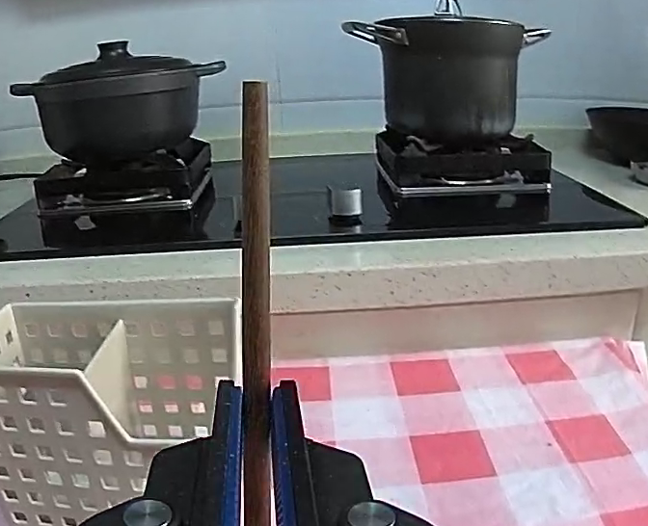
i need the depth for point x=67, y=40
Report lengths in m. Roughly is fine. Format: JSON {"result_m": 0.99}
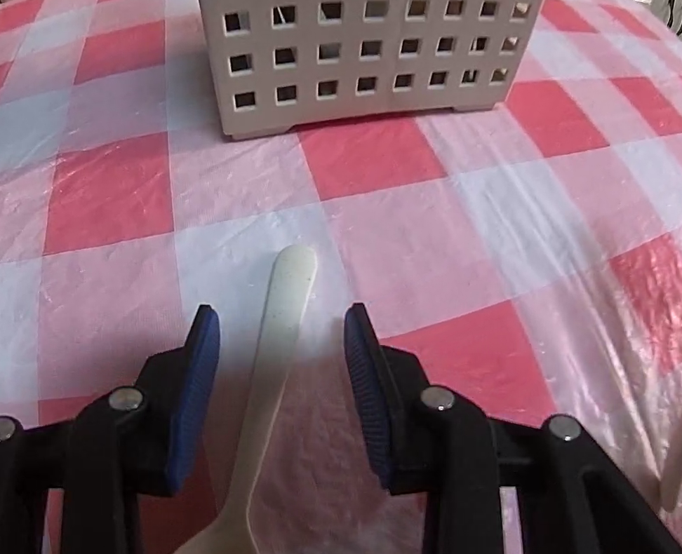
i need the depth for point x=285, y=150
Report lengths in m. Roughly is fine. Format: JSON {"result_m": 0.18}
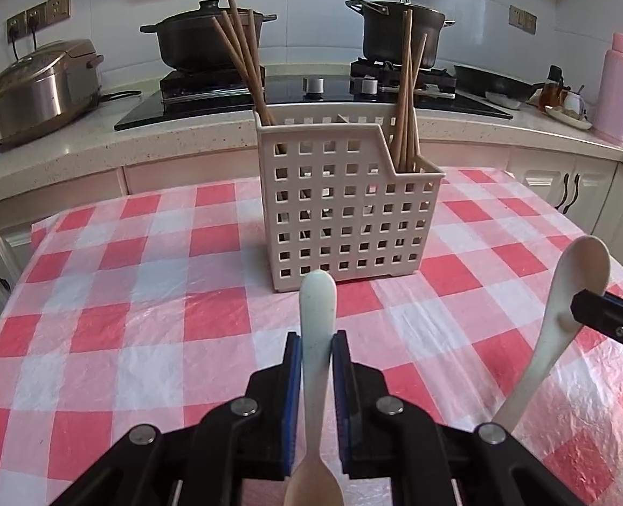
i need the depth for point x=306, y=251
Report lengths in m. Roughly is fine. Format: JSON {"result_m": 0.27}
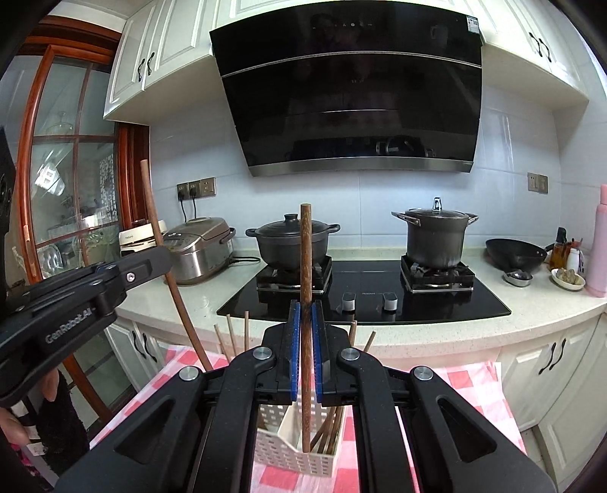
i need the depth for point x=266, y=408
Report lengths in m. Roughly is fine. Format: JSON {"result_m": 0.31}
